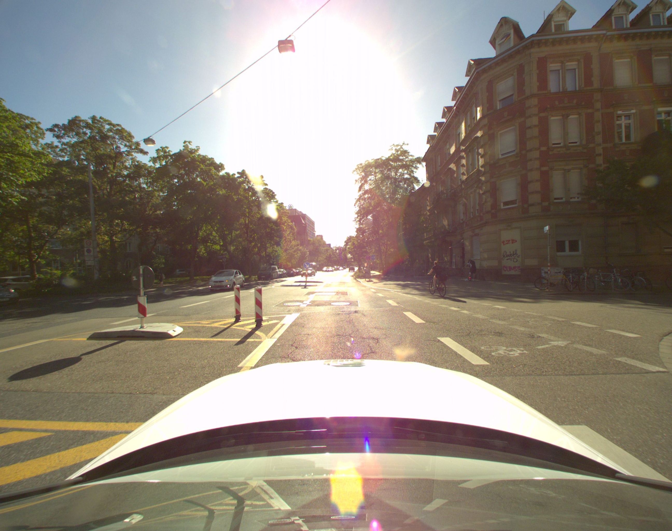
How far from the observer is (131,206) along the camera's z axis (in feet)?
79.4

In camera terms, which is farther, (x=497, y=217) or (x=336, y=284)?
(x=336, y=284)

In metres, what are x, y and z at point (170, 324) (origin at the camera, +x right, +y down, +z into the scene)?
(-4.31, 1.51, 6.37)

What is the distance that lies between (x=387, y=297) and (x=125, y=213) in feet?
70.9

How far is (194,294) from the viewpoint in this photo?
15505 mm

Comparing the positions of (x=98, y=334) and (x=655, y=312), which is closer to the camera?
(x=98, y=334)

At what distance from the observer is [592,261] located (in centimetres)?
1608

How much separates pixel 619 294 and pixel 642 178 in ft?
18.3

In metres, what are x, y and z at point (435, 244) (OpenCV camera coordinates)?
(11.51, -2.32, 30.58)

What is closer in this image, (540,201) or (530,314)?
(530,314)

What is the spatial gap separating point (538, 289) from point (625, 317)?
7.11 m

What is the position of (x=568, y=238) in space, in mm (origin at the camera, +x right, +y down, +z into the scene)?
(14875, -1675, 16452)

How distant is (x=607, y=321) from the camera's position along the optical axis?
20.1 ft

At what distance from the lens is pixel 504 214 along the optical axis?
1789cm

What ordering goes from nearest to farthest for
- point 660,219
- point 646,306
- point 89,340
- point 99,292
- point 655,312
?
point 89,340
point 655,312
point 646,306
point 660,219
point 99,292

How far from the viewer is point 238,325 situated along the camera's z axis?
684cm

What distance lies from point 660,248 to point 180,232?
3889 centimetres

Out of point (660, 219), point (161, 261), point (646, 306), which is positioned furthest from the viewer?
point (161, 261)

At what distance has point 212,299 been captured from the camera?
12168 millimetres

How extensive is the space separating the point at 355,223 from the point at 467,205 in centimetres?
2298

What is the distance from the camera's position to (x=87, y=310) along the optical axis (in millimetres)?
10517

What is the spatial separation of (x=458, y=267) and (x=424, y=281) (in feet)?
19.8

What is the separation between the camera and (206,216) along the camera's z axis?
24.6 m
